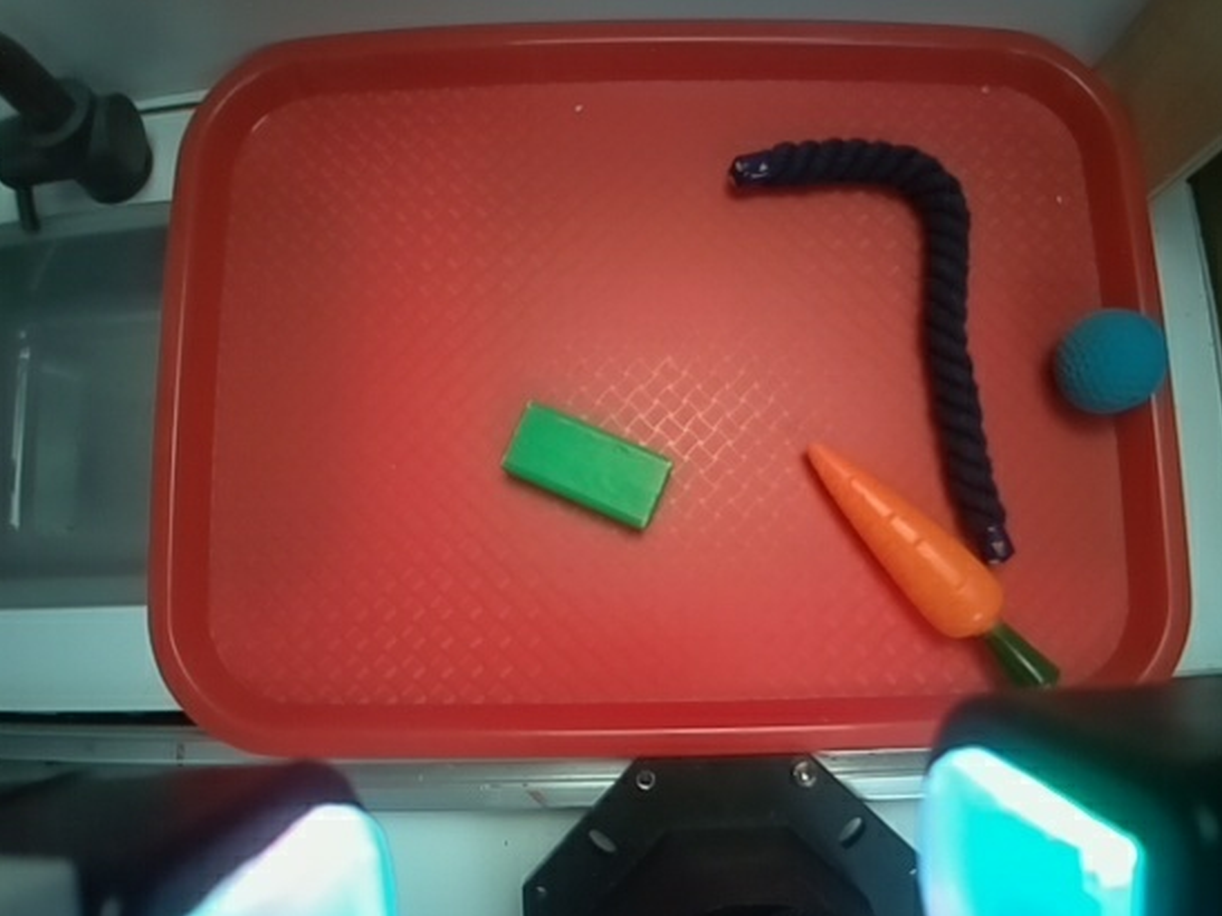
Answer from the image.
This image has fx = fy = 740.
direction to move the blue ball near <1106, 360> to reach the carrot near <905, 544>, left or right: left
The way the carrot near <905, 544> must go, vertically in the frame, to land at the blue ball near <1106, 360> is up.
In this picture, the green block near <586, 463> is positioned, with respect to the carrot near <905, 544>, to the left.
